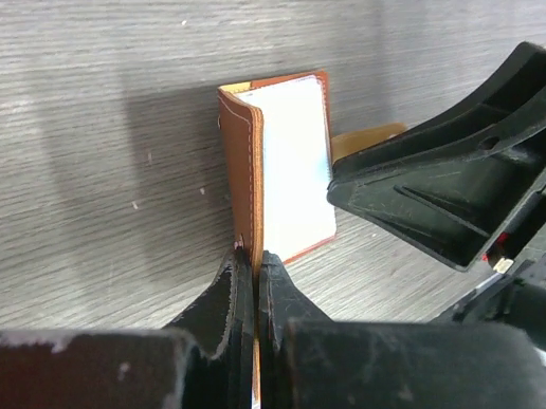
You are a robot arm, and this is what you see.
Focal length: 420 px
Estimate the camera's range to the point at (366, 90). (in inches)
10.5 inches
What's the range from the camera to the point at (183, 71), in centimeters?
18.9 centimeters
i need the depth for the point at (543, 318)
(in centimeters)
40.7 centimeters
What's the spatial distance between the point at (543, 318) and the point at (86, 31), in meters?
0.454 meters
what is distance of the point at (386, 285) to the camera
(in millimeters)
319 millimeters
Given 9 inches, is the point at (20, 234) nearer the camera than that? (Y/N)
Y
